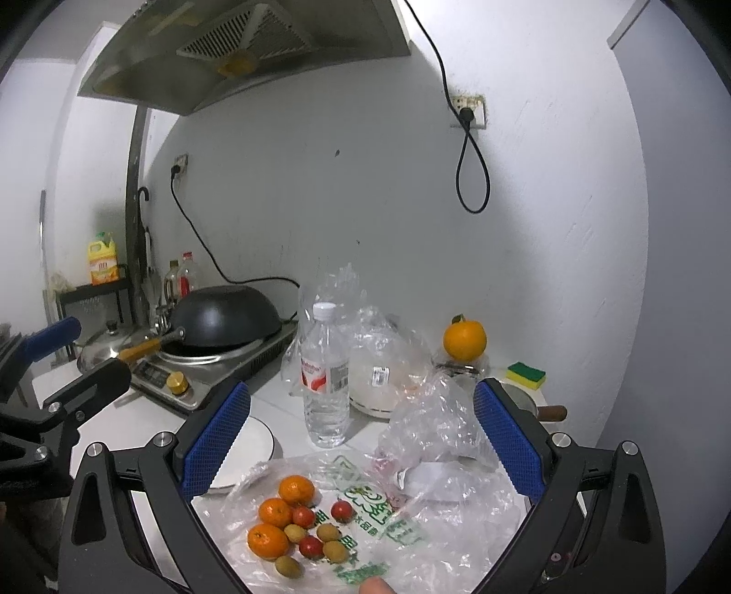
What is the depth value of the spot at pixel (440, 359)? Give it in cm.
That's 63.9 centimetres.
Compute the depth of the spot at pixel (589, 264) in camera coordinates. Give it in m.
Roughly 0.516 metres from the viewpoint.
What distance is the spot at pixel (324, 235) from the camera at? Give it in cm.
71.9 centimetres from the camera.
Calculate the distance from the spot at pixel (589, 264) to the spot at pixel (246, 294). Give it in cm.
Just about 85.2 centimetres.
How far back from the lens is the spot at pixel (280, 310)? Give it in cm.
That's 80.6 centimetres.
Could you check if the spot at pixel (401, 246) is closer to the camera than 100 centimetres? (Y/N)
Y.
